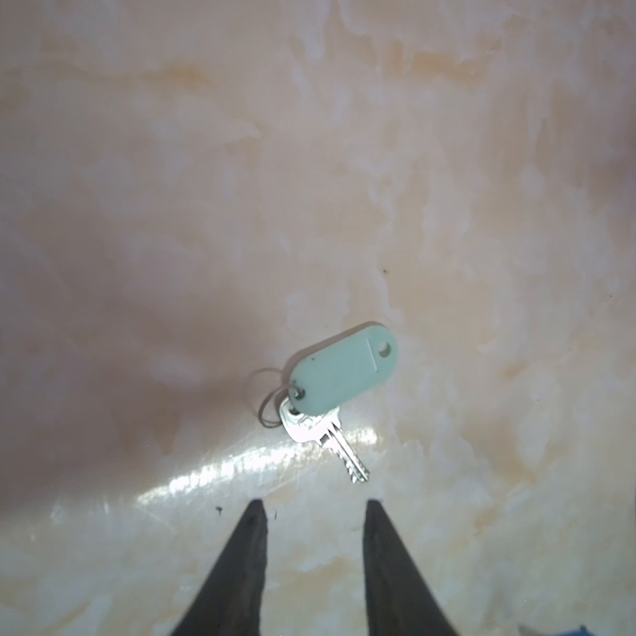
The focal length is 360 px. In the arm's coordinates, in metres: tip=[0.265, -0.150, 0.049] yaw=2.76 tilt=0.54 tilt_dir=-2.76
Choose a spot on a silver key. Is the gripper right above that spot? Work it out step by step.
Silver key: at (320, 435)
Spot straight below the gripper: (269, 448)
Offset right in the picture ~ 0.021 m
Offset up in the picture ~ 0.001 m
Picture right, in the arm's axes = (cos(yaw), sin(yaw)) = (cos(2.76), sin(2.76)) = (-0.928, 0.372)
Picture up, in the arm's axes = (-sin(yaw), cos(yaw)) = (-0.372, -0.928)
Move = offset right * picture right + offset up * picture up = 0.021 * (-0.928, 0.372) + 0.001 * (-0.372, -0.928) = (-0.020, 0.007) m
New position = tip + move = (0.265, -0.150) + (-0.020, 0.007) = (0.245, -0.143) m
Distance to move = sqrt((-0.020)**2 + 0.007**2) = 0.021 m
Lined up (within 0.02 m)? 0.021 >= 0.02, so no
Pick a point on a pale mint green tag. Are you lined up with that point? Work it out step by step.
Pale mint green tag: at (342, 372)
Spot straight below the gripper: (269, 448)
Offset right in the picture ~ 0.029 m
Offset up in the picture ~ 0.025 m
Picture right, in the arm's axes = (cos(yaw), sin(yaw)) = (cos(2.76), sin(2.76)) = (-0.928, 0.372)
Picture up, in the arm's axes = (-sin(yaw), cos(yaw)) = (-0.372, -0.928)
Move = offset right * picture right + offset up * picture up = 0.029 * (-0.928, 0.372) + 0.025 * (-0.372, -0.928) = (-0.036, -0.012) m
New position = tip + move = (0.265, -0.150) + (-0.036, -0.012) = (0.229, -0.162) m
Distance to move = sqrt((-0.036)**2 + (-0.012)**2) = 0.038 m
Lined up (within 0.02 m)? 0.038 >= 0.02, so no
